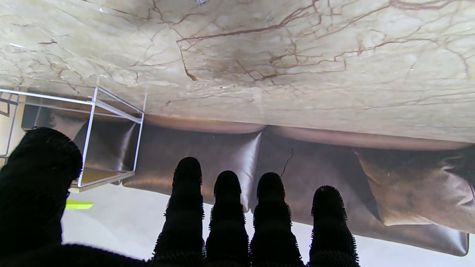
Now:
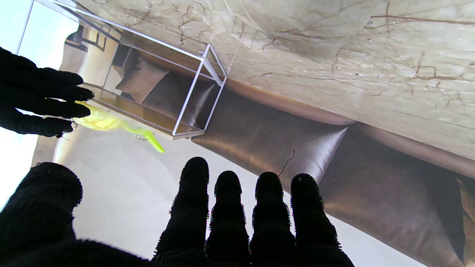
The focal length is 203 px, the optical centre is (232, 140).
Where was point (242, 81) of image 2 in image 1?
[159, 113]
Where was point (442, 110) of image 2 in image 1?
[299, 100]
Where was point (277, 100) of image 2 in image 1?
[196, 124]
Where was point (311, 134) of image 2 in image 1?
[233, 146]
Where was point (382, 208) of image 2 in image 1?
[307, 195]
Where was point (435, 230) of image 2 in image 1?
[352, 200]
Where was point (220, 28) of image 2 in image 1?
[86, 72]
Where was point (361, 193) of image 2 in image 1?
[288, 187]
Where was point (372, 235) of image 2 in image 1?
[307, 223]
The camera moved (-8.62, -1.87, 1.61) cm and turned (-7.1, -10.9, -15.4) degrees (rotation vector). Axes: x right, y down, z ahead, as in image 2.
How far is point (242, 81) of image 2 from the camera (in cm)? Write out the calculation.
In image 1: (159, 113)
Lens distortion: small
With the camera's turn undone = (159, 113) rotated by (7.1, 10.9, 15.4) degrees = (211, 76)
Disparity in x = 211 - 242 = -31 px
Pixels from centre = 211 - 232 = -21 px
Depth = (focal length * move right - pixels from centre * move ahead) / disparity = (203 * (-8.62) - (-21) * 1.61) / (-31) = (-1749.86 - (-33.81)) / (-31) = -1716.05 / (-31) = 55.4 cm
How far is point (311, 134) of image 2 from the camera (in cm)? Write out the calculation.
In image 1: (233, 146)
Lens distortion: small
With the camera's turn undone = (233, 146) rotated by (7.1, 10.9, 15.4) degrees = (274, 126)
Disparity in x = 274 - 311 = -37 px
Pixels from centre = 274 - 232 = 42 px
Depth = (focal length * move right - pixels from centre * move ahead) / disparity = (203 * (-8.62) - 42 * 1.61) / (-37) = (-1749.86 - 67.62) / (-37) = -1817.48 / (-37) = 49.1 cm
